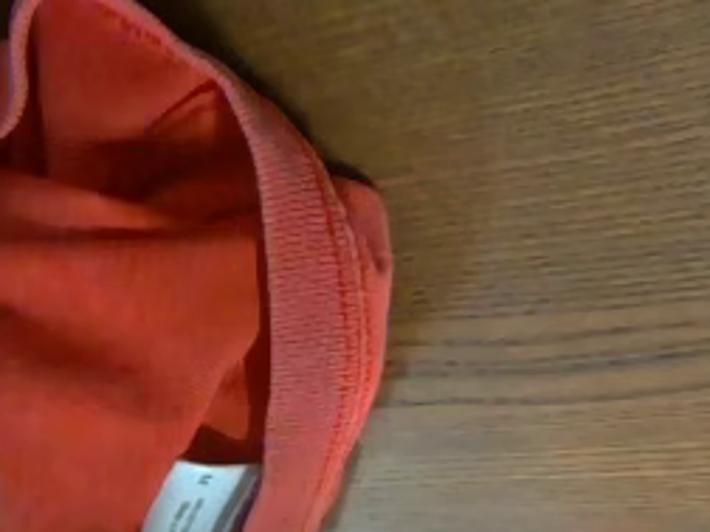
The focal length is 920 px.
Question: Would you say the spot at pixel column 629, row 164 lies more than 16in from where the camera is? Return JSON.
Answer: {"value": false}

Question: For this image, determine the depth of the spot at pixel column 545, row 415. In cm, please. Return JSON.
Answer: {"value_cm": 23.5}

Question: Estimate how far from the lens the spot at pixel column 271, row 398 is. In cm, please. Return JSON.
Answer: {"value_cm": 19.3}

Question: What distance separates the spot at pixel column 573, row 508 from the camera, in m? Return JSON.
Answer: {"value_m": 0.252}

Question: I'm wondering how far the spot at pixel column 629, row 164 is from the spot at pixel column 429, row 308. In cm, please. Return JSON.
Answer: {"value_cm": 6.6}

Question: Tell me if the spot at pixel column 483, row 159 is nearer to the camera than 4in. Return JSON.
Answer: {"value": false}

